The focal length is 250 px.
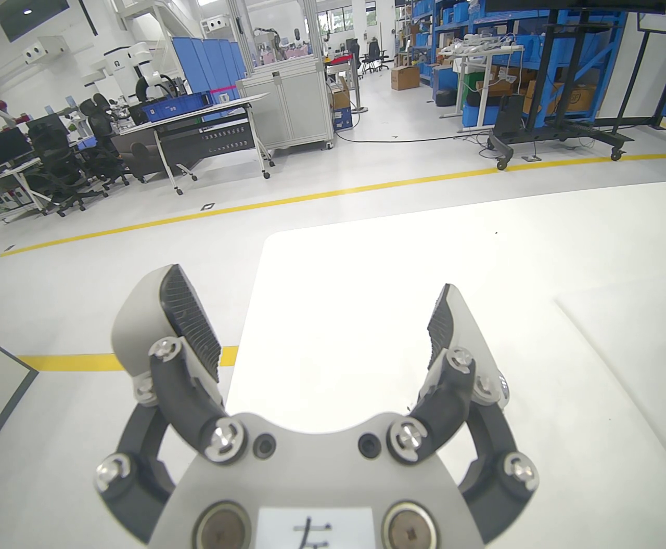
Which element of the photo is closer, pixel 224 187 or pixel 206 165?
pixel 224 187

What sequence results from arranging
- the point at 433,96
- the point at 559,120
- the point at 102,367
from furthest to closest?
the point at 433,96 → the point at 559,120 → the point at 102,367

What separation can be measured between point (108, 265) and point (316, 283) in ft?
7.42

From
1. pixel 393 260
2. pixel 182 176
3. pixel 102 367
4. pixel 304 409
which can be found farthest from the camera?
pixel 182 176

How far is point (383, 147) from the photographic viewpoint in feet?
8.84

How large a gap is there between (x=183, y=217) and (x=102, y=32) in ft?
22.84

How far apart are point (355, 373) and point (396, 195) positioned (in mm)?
1905

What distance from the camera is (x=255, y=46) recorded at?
2.29 metres

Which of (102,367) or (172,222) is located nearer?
(102,367)

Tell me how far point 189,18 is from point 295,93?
5279 millimetres

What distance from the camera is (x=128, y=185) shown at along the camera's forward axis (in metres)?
3.29

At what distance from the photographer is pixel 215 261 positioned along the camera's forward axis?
171.5 cm

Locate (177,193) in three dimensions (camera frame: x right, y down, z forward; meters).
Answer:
(-1.599, -0.895, 2.685)

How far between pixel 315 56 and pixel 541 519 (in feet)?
11.02

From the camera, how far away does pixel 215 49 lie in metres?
4.44

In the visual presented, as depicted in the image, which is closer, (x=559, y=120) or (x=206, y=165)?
(x=559, y=120)

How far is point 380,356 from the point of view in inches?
11.64

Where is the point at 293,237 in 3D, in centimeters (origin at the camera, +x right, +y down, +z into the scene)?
(-5.8, -7.3, 48.6)

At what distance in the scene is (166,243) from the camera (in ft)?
6.55

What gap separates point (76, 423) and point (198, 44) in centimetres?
589.0

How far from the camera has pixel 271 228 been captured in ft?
6.20

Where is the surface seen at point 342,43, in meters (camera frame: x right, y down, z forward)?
(0.457, -5.592, 5.724)

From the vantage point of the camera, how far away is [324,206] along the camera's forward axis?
2.02 metres
